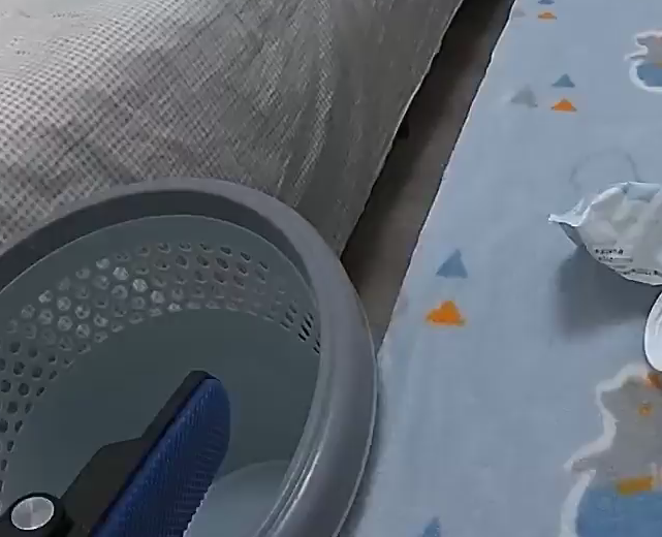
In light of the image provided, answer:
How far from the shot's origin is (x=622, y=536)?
18.8 centimetres

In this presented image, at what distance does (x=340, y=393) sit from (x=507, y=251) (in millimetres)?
117

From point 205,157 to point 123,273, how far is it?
0.19 meters

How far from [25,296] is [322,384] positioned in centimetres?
23.0

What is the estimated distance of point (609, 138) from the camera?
330mm

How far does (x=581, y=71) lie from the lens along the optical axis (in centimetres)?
38.3

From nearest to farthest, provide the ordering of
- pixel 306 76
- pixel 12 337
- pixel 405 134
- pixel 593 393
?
pixel 593 393, pixel 12 337, pixel 306 76, pixel 405 134

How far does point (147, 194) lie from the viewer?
345mm

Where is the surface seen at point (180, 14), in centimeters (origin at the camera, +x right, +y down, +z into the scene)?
(-13.7, -20.9, 50.2)

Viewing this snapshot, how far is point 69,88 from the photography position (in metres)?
0.42

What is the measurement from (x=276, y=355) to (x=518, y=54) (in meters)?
0.26

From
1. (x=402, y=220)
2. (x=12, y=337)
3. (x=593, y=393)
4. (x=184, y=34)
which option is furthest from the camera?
(x=402, y=220)

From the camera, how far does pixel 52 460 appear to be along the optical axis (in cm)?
37.8

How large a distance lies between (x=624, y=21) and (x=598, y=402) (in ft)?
1.10

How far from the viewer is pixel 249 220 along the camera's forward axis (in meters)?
0.31

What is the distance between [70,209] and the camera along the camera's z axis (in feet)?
1.16

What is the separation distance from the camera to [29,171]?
1.291ft

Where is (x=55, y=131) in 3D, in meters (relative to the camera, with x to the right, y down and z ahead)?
(-0.197, -0.089, 0.409)

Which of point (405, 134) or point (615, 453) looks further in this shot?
point (405, 134)

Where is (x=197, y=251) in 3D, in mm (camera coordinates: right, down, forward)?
(-77, -9, 359)

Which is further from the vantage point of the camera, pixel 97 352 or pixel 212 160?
pixel 212 160

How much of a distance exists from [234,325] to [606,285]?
0.738 feet

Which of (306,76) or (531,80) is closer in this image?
(531,80)
